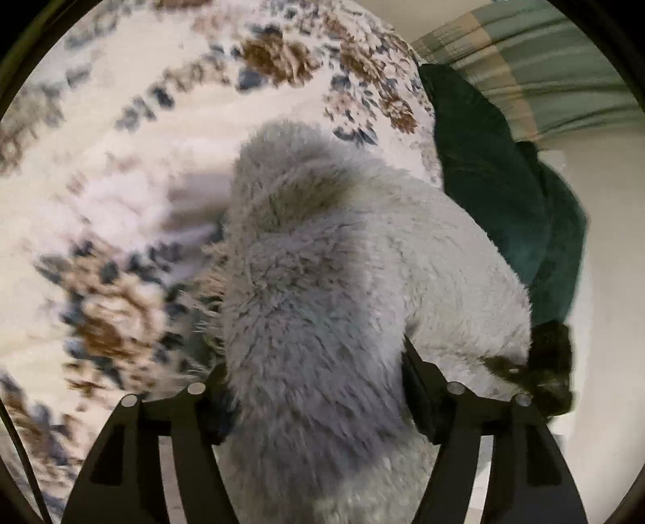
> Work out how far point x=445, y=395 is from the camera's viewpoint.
The scene depth at point x=445, y=395 is 66 millimeters.
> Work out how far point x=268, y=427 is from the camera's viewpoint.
The scene depth at point x=268, y=427 is 76 millimeters.
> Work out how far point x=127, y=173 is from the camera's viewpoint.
The scene depth at point x=127, y=173 is 205 millimeters.
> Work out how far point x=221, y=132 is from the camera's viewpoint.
The scene depth at point x=221, y=132 is 275 millimeters.
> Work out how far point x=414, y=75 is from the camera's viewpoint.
The scene depth at point x=414, y=75 is 577 millimeters.
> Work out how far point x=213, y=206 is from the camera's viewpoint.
The scene depth at point x=213, y=206 is 271 millimeters.
